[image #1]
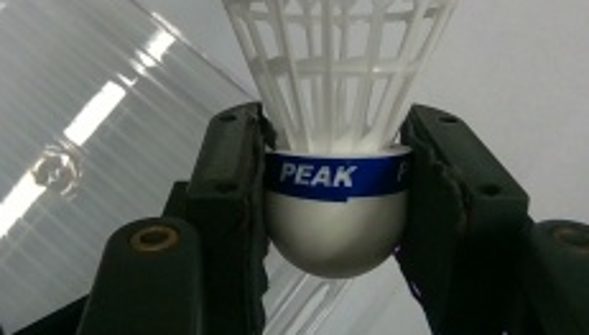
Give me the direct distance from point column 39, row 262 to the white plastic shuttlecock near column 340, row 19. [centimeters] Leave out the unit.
23.0

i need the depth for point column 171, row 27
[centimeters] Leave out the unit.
27.9

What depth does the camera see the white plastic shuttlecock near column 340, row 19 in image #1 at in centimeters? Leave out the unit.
7.9

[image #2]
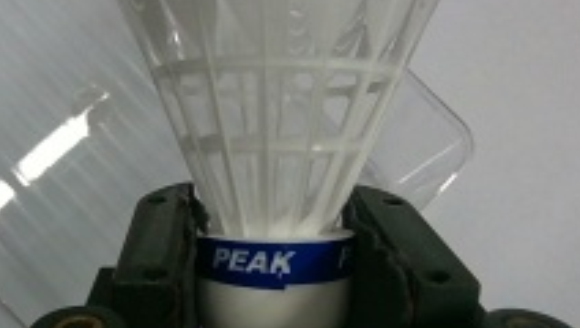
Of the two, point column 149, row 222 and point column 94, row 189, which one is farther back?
point column 94, row 189

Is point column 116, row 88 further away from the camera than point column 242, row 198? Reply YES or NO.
YES

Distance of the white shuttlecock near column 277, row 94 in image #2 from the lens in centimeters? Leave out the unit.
8.1

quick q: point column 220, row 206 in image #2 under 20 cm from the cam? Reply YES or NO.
YES

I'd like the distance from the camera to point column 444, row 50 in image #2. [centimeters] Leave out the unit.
31.0

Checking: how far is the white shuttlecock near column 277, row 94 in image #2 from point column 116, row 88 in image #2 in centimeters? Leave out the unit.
20.7

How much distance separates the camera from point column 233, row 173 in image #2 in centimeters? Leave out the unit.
8.6

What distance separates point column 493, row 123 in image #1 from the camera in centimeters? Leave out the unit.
29.0

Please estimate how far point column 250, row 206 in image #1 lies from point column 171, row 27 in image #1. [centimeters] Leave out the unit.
22.0

